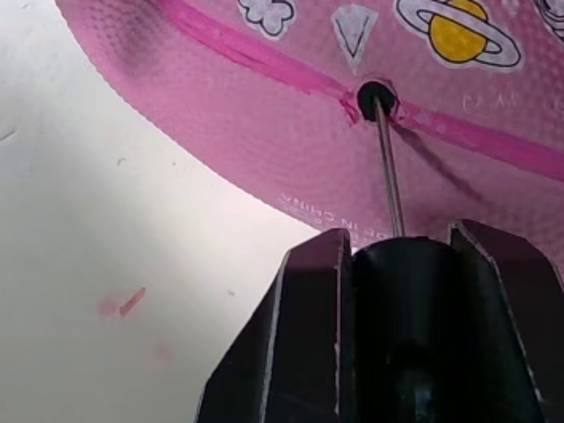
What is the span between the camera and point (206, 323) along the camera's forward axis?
236mm

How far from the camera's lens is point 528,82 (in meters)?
0.104

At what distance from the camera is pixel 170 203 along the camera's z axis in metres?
0.248

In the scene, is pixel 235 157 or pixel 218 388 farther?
pixel 235 157

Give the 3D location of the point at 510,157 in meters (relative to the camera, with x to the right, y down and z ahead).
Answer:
(0.042, -0.010, 0.111)

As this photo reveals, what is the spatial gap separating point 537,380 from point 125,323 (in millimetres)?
210

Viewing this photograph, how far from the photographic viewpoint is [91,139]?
0.267m

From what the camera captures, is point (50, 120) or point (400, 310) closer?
point (400, 310)

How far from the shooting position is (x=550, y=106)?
10.4 cm

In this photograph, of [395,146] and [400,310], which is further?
[395,146]

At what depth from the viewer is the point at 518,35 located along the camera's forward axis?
0.102 meters

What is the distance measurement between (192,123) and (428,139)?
0.185 ft

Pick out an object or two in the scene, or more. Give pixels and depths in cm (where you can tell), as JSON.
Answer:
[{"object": "valve", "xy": [374, 98], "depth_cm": 11.6}, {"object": "needle fitting", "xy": [408, 307]}]

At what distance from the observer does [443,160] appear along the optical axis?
11.7 centimetres

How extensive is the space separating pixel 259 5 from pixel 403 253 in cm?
6.0

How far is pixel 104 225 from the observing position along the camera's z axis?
0.259 m

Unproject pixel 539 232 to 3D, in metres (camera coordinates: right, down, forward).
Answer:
(0.048, 0.004, 0.114)

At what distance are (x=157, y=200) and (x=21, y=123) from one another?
80mm
